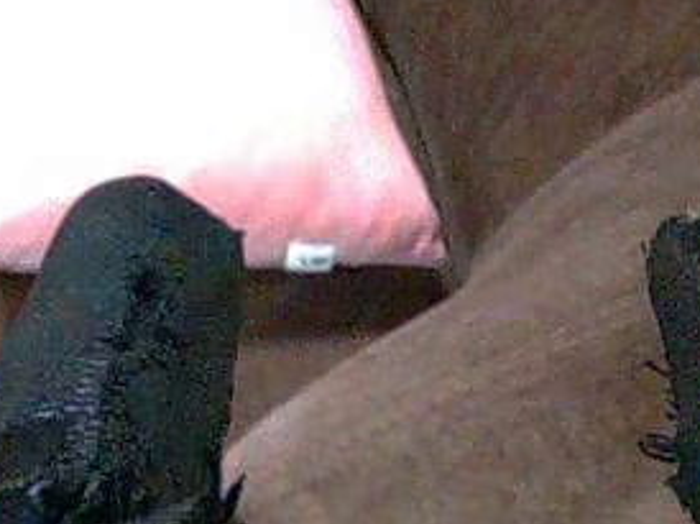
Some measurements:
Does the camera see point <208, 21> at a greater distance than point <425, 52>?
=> No
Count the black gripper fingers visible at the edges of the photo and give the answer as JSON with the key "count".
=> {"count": 2}
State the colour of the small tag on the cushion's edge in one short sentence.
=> The tag is white.
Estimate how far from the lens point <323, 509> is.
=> Approx. 13.1 in
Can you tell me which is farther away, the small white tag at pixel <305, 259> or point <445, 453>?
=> The small white tag at pixel <305, 259>
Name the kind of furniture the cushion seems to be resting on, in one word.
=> Sofa
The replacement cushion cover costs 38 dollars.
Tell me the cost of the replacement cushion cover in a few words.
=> 38 dollars
